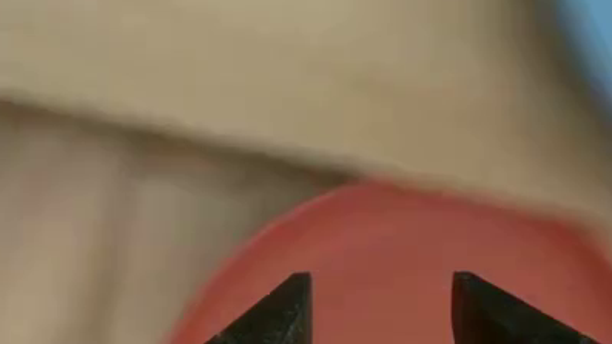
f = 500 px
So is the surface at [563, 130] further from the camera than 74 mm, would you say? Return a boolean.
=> True
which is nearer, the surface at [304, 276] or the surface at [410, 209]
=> The surface at [304, 276].
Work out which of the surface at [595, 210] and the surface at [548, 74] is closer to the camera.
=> The surface at [548, 74].
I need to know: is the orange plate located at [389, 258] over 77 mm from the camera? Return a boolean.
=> True
